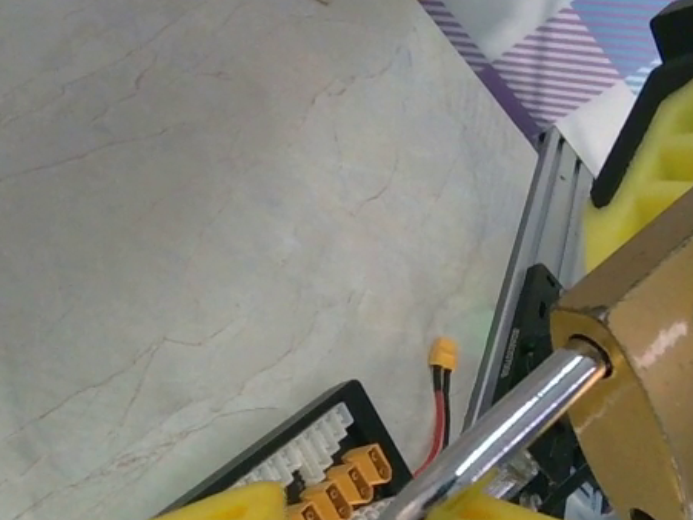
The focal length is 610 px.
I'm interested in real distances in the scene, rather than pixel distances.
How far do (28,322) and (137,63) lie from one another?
13.8 cm

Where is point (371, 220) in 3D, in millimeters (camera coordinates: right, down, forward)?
(14, -22, 354)

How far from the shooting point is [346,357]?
0.297 m

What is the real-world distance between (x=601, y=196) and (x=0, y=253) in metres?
0.192

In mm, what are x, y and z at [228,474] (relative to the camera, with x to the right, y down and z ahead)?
(-42, 77, 212)

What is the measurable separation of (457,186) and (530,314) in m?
0.104

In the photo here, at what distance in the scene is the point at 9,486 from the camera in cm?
18.1

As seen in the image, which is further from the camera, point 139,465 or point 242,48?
point 242,48

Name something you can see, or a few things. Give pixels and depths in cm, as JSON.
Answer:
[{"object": "black charger board", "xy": [323, 483], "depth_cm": 23.1}]

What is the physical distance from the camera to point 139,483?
0.678 ft

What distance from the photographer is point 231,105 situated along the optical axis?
315mm

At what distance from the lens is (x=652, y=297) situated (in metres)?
0.076

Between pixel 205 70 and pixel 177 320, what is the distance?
0.140 meters

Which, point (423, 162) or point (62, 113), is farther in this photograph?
point (423, 162)

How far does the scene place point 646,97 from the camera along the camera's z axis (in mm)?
126

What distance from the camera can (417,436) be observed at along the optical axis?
308 millimetres

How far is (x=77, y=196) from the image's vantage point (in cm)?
23.6
